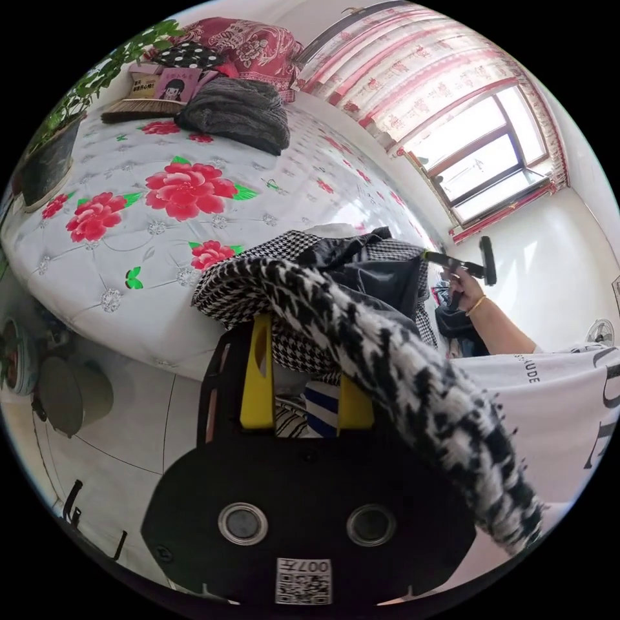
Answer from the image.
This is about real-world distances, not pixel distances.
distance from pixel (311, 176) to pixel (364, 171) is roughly 0.8m
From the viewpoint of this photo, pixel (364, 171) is 1.0m away.
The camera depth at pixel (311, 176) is 0.5m.
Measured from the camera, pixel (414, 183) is 1.4m away.
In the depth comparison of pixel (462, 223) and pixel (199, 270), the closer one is pixel (199, 270).
